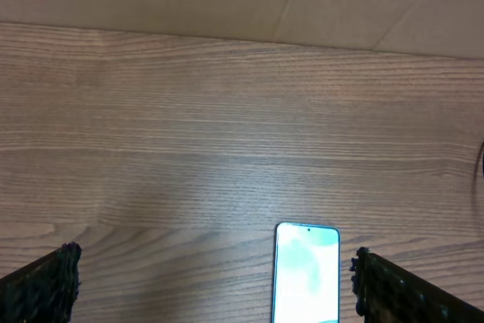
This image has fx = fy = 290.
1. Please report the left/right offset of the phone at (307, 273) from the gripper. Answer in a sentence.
Compared with the fingertips, the phone at (307, 273) sits off to the side by 10.1 cm to the right.
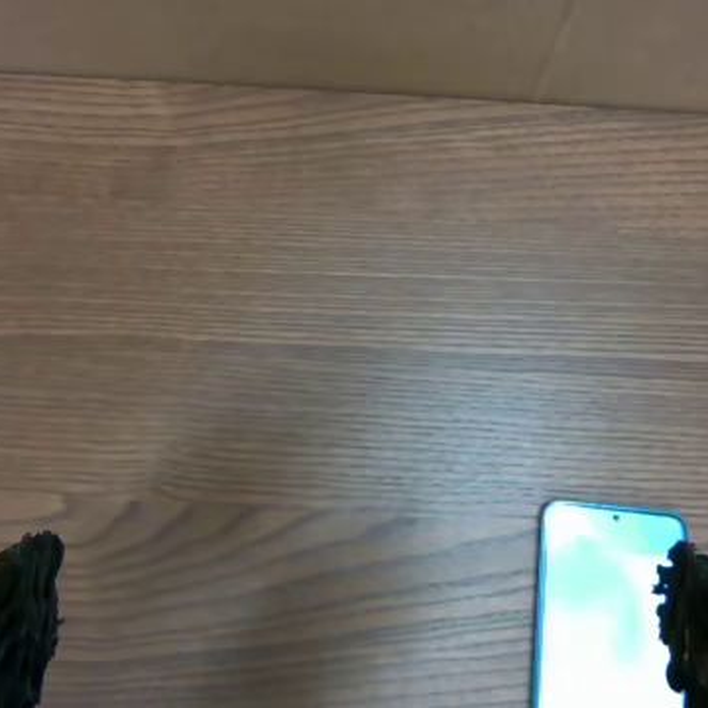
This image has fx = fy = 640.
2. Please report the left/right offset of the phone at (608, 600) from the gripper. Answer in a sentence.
Compared with the fingertips, the phone at (608, 600) sits off to the side by 12.3 cm to the right.
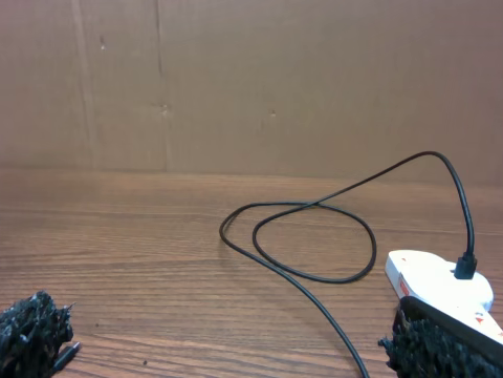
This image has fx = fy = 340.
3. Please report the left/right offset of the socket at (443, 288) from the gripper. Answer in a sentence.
Compared with the fingertips, the socket at (443, 288) sits off to the side by 19.6 cm to the right.
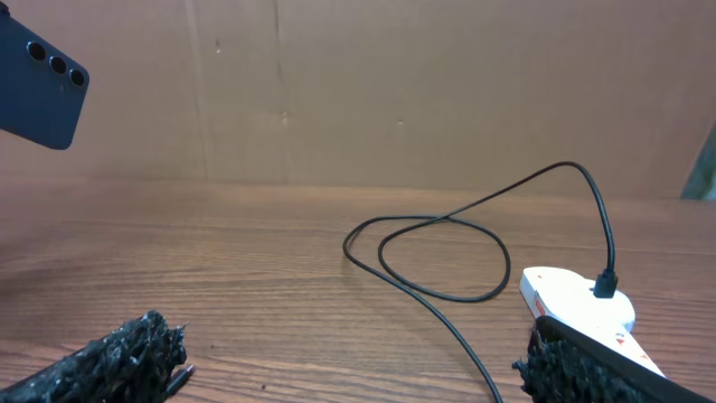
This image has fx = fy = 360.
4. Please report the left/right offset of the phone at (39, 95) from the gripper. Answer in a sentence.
Compared with the fingertips, the phone at (39, 95) sits off to the side by 24.2 cm to the left.
